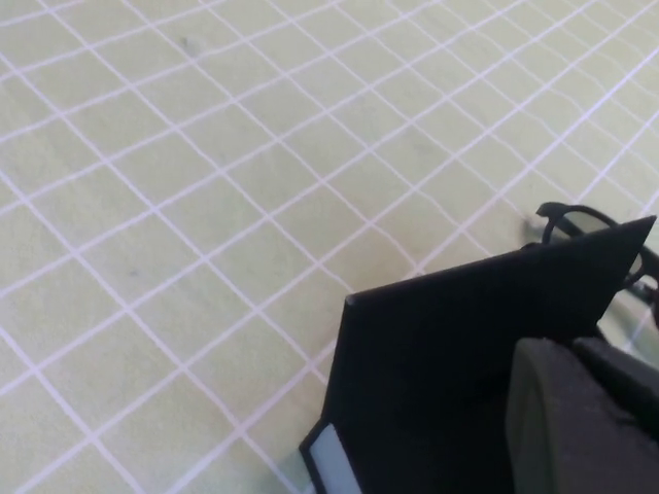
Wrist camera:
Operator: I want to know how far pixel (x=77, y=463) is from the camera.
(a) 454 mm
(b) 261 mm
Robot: b
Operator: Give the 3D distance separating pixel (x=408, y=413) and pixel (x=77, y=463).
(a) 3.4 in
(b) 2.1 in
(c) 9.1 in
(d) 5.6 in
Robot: d
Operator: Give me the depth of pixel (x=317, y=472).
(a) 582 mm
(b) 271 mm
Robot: b
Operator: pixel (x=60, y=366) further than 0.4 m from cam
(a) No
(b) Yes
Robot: a
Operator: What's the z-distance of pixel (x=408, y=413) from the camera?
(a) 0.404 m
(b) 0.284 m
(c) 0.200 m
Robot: b
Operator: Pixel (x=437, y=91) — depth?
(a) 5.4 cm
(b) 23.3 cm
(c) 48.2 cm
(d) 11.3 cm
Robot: c
